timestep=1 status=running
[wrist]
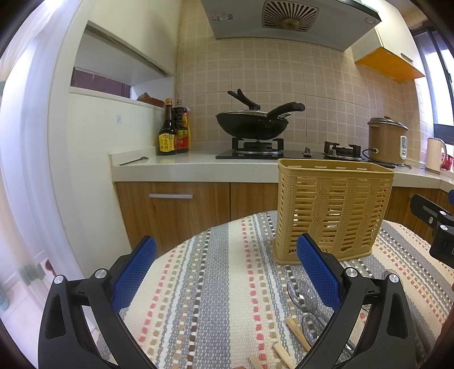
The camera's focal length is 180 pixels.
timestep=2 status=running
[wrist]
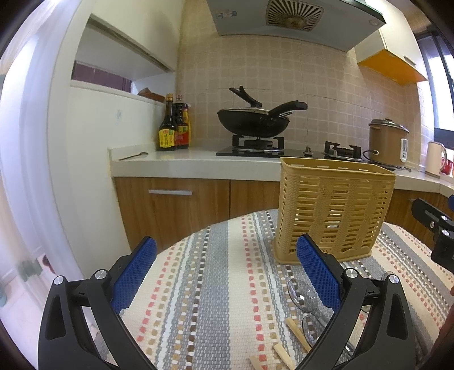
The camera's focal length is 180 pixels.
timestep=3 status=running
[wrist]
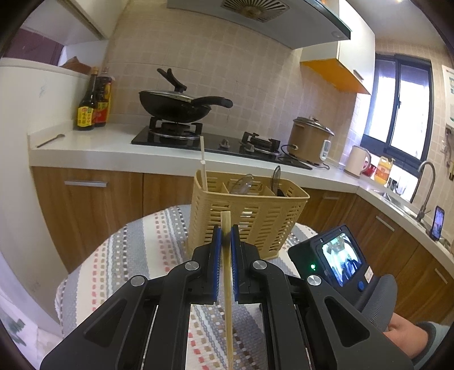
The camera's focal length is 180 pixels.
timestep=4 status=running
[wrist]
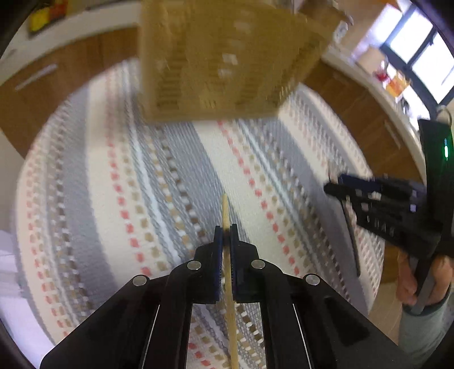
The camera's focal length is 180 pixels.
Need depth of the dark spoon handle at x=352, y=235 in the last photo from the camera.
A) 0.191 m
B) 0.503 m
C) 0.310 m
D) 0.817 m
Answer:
A
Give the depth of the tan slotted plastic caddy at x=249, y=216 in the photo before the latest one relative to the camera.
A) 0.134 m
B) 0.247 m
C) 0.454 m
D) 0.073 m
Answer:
B
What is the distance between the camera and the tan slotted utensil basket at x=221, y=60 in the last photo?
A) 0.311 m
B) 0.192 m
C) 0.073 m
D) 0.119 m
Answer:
D
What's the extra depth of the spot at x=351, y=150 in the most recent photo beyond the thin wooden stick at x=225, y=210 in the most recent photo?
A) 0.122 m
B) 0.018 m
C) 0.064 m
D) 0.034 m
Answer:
A
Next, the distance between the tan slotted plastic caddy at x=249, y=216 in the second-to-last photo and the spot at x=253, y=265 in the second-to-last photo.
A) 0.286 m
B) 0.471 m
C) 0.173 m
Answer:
C
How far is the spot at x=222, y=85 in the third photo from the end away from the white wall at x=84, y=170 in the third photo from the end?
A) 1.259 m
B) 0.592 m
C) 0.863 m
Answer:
C
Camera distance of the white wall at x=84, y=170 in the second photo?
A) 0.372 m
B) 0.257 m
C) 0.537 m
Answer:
A
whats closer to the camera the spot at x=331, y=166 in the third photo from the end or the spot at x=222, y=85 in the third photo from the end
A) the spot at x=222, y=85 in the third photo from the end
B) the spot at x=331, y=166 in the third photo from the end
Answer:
B
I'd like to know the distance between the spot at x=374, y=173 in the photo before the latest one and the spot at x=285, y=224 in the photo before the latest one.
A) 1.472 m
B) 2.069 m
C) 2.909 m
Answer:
A
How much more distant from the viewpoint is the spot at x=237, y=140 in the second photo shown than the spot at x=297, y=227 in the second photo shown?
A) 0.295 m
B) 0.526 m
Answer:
B
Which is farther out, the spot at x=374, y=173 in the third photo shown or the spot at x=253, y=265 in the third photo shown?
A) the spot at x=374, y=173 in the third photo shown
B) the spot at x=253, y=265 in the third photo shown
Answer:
A
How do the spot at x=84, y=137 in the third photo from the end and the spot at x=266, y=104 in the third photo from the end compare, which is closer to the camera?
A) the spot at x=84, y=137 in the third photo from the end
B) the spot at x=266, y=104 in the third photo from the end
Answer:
A
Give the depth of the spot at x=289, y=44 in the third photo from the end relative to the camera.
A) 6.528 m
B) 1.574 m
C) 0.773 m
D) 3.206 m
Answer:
C
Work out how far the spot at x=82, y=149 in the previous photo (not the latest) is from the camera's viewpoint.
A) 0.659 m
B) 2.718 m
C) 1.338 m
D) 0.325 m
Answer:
D
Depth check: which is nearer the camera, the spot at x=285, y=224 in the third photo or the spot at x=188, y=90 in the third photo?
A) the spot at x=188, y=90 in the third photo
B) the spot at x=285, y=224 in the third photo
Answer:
B
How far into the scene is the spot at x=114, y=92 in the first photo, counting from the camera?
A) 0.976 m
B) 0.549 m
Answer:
A
